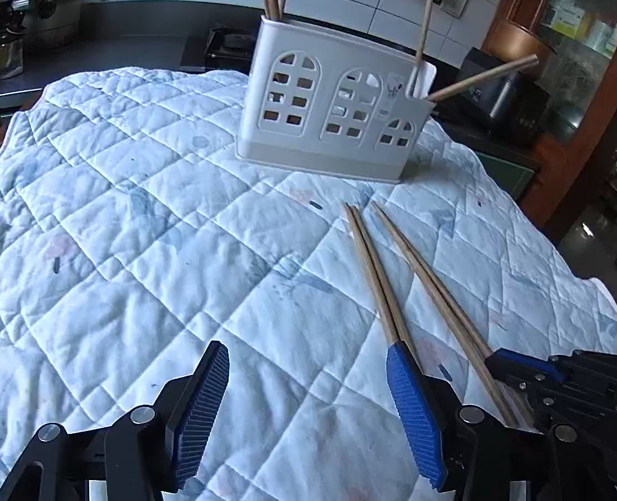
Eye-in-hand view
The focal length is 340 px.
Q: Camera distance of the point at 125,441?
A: About 6.0 centimetres.
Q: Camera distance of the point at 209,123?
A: About 38.1 centimetres.
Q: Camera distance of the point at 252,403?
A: About 16.4 centimetres.
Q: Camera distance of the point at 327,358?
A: About 19.7 centimetres.
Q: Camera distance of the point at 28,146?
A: About 26.7 centimetres.
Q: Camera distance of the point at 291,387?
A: About 17.7 centimetres.
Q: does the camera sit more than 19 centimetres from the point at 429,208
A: yes
